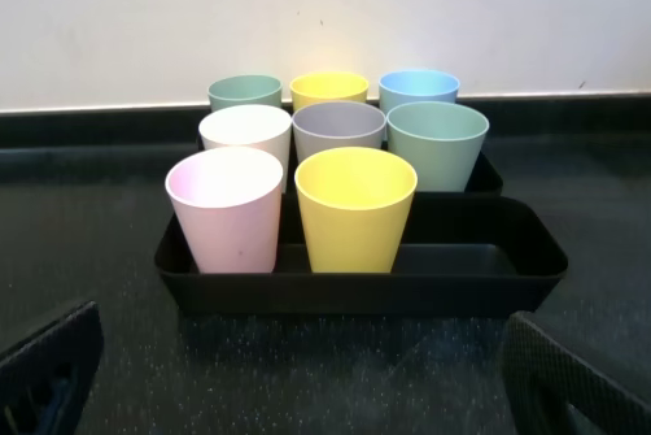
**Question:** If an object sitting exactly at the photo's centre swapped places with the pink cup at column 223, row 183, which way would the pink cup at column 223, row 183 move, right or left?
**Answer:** Right

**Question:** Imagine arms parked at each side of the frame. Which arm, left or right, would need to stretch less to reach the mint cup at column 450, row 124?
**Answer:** Right

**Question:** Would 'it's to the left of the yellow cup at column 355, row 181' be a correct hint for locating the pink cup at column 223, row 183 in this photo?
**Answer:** Yes

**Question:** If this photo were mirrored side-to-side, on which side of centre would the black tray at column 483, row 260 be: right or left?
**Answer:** Left

